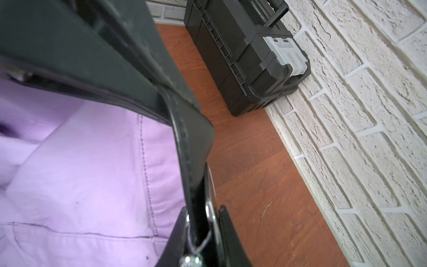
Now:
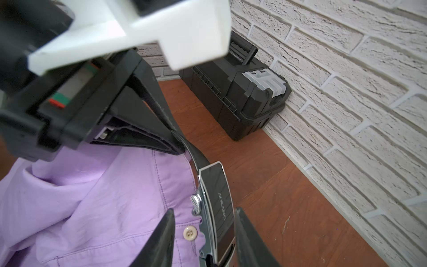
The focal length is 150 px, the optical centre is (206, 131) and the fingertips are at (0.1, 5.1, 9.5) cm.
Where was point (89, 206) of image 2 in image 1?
[32, 180]
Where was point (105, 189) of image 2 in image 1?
[56, 159]
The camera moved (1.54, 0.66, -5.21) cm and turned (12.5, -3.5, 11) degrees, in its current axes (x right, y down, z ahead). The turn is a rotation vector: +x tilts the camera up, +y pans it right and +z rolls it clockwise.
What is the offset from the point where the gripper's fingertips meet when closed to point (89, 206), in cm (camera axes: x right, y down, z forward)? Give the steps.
Match in image 1: (32, 180)
Lens distortion: small
Without the rotation = (32, 180) rotated by (-12.5, 3.5, -11) degrees = (48, 250)
Disparity in y = 250 - 206 = 44 px
Pixels from centre = 250 - 131 = 119 px
Depth = (focal length * move down - pixels from centre * move ahead) / disparity = (150 * 0.66 - 119 * (-5.21)) / 44 = (99 - (-619.99)) / 44 = 718.99 / 44 = 16.3 cm
Right of the camera ≈ -12.6 cm
Down from the camera ≈ 7.7 cm
From the fingertips = (right, down, depth) - fingertips = (-12.6, 7.7, 16.3) - (0.1, 5.1, 9.5) = (-12.7, 2.6, 6.8) cm
Would closing now pinch that exact spot? no
